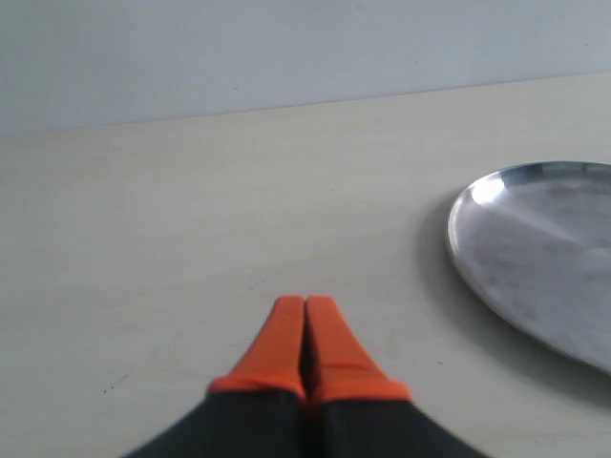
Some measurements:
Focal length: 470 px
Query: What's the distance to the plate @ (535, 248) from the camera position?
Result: 38.9 centimetres
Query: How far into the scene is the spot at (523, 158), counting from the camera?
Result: 50.8 centimetres
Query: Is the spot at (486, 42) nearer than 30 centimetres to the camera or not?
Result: No
